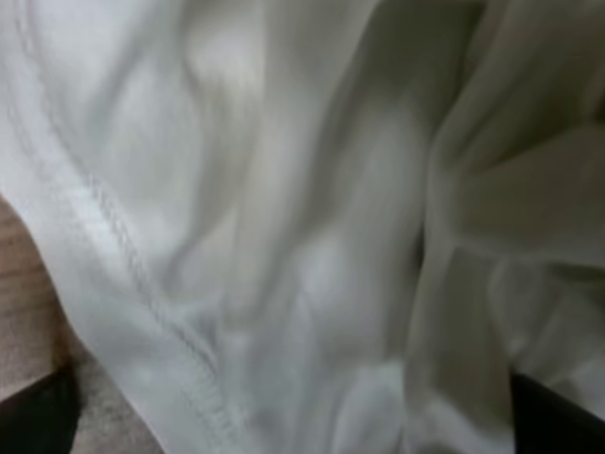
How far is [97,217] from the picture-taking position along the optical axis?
83 millimetres

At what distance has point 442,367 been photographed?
93 millimetres

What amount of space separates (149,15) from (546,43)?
0.064m

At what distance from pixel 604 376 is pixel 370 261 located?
0.055m

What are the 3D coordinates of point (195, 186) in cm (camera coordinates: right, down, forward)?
(-1.9, -0.7, 8.2)

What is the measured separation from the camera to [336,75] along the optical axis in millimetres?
77

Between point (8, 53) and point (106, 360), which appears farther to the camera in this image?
point (106, 360)

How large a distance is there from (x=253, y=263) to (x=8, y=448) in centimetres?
4.8

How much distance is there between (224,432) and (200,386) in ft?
0.038

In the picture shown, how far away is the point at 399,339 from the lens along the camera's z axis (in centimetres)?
9.3

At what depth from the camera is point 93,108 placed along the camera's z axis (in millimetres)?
74

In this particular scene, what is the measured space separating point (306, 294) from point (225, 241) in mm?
18

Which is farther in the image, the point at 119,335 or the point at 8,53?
the point at 119,335

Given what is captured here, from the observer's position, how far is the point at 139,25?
71 mm

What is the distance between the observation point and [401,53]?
7.9cm

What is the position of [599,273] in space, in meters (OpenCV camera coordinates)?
(0.055, 0.009, 0.090)

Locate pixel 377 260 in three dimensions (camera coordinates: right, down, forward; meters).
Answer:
(0.014, 0.006, 0.087)

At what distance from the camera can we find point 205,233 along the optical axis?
85 mm

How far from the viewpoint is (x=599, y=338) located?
0.094 metres

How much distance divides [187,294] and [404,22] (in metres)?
0.060
